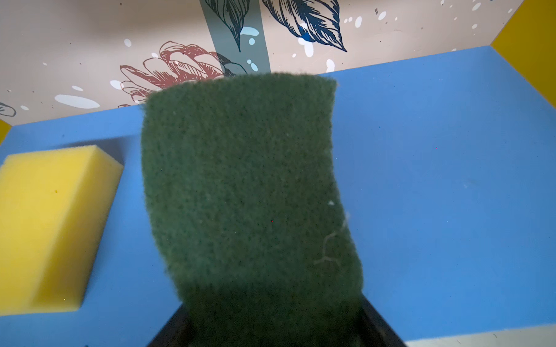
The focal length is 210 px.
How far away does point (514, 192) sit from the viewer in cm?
13.6

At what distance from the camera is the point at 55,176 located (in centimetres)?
14.0

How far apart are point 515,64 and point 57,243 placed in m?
0.37

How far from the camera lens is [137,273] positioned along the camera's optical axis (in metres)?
0.14

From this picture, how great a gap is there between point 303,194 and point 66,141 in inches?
9.86

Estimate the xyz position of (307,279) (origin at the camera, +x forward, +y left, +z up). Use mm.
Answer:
(68, -10, -33)

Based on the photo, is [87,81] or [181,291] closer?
[181,291]

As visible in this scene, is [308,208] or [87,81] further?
[87,81]

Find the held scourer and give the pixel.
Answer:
(248, 190)

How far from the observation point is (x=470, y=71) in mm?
187

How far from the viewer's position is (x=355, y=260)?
0.233 ft

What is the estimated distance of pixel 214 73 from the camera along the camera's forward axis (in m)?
0.38

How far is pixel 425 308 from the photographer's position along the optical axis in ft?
0.37

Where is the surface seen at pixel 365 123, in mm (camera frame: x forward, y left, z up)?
(171, -72, 38)

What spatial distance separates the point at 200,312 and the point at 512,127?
232mm

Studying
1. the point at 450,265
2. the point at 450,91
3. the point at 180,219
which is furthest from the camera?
the point at 450,91

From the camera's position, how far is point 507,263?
0.12 metres
